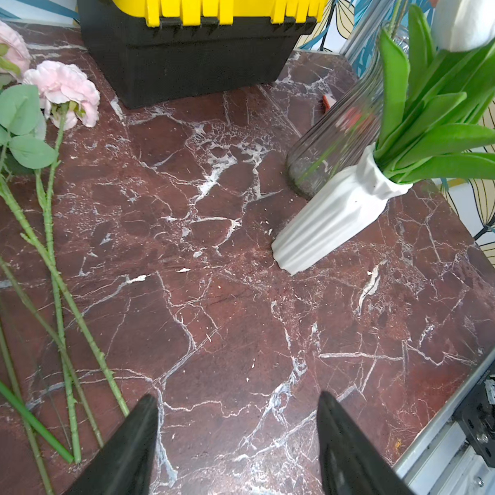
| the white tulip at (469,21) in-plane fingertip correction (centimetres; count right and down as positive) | (+11.6, -11.9) |
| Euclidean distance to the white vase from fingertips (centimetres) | 22.4 |
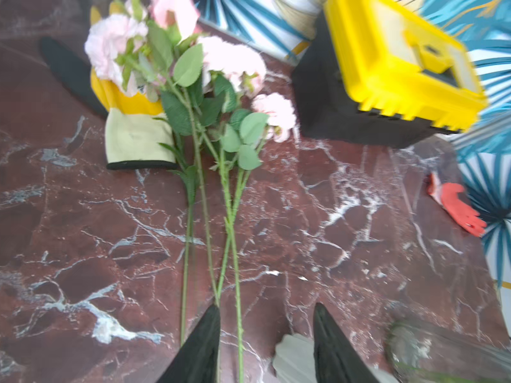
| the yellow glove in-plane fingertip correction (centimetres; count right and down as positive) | (-16.3, -2.7) |
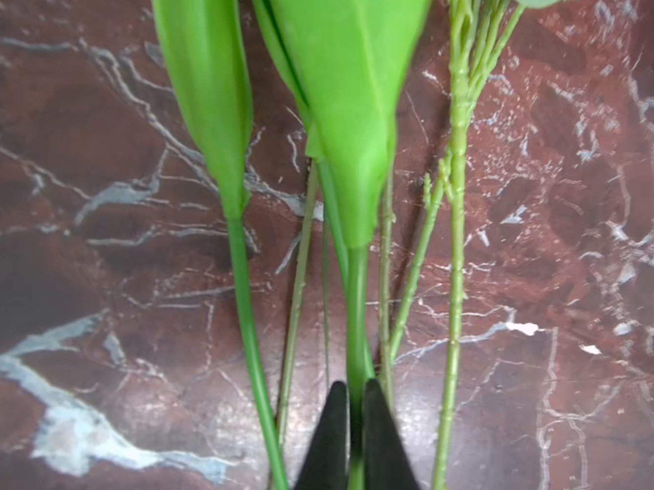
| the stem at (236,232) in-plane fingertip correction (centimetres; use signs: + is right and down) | (-4.0, -3.1) |
